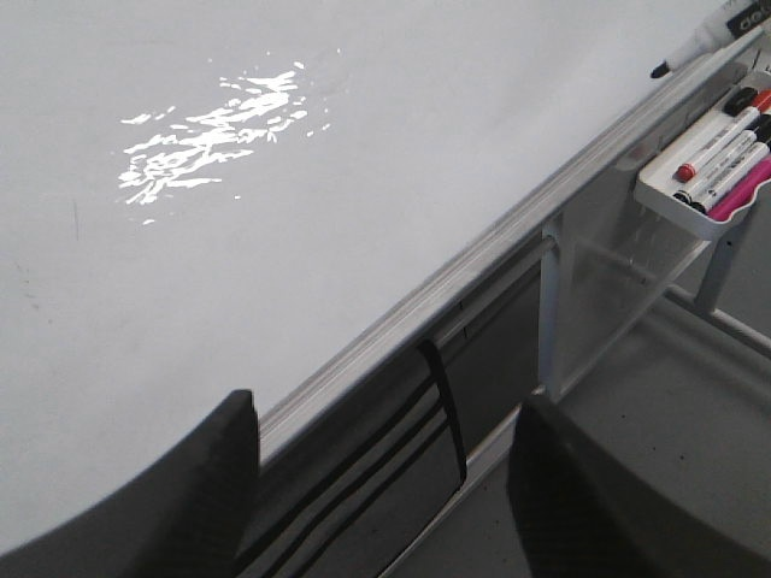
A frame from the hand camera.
What left-right and up-down translation of the end effector aligns it with the marker at 718,23, leaving depth alone? Slide 128 mm to the right and 78 mm up.
Would a 70 mm advance of the TCP along its approach vector fall short of the marker at 718,23? Yes or no? yes
